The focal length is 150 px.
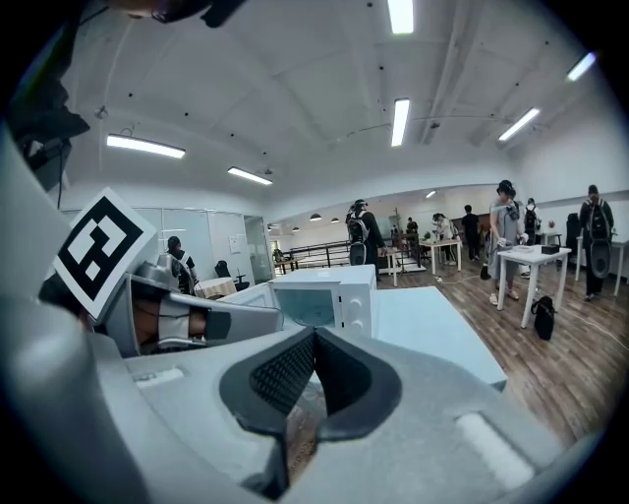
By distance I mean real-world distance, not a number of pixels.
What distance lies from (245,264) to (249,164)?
2756 millimetres

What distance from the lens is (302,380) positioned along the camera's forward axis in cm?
8.1

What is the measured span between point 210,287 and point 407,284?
363.5 cm

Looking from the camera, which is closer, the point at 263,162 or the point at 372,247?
the point at 372,247

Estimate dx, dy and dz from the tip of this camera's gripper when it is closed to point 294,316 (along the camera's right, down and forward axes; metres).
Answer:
(-0.106, 0.262, 0.604)

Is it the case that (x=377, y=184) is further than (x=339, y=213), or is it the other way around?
(x=339, y=213)

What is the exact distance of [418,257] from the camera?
369.3cm

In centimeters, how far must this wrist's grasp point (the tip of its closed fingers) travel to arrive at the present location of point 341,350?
4.0

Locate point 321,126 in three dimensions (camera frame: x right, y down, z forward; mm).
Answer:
(110, -2774, 2670)

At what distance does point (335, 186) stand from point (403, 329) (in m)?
4.230

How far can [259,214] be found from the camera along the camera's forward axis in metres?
4.757

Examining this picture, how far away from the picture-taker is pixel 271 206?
489.8 cm

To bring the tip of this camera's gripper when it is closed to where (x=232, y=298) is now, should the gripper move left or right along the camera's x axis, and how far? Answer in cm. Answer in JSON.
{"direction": "left", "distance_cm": 29.2}

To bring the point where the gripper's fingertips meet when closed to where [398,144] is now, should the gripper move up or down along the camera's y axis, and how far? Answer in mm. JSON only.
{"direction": "up", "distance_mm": 2145}

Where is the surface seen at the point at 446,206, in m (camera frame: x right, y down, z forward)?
(4.191, -1.535, 3.792)

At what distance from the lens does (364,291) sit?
1.420 ft

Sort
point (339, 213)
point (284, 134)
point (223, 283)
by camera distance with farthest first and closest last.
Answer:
point (339, 213), point (284, 134), point (223, 283)

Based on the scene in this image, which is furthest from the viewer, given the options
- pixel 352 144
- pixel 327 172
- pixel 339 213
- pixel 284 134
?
pixel 339 213

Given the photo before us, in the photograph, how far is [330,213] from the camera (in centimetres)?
497.3

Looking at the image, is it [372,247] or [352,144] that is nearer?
[372,247]

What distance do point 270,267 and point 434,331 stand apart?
4.859 metres

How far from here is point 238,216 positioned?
3.936 metres

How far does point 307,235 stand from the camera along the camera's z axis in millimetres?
5221

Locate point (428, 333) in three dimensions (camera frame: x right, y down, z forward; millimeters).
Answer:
(431, 306, 453)

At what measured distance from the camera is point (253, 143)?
9.102 ft

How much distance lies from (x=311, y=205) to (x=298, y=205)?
43.8cm

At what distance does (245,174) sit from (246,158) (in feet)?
3.247
